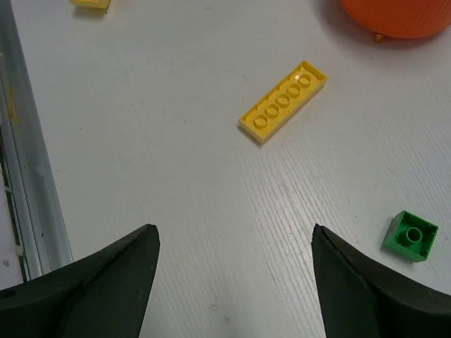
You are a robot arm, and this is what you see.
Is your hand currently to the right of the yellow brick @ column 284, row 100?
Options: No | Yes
No
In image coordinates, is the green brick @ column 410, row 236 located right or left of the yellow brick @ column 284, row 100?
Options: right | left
right
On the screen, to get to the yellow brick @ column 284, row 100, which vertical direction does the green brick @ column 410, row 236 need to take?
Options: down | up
up
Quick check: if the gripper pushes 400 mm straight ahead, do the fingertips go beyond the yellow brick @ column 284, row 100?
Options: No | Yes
Yes
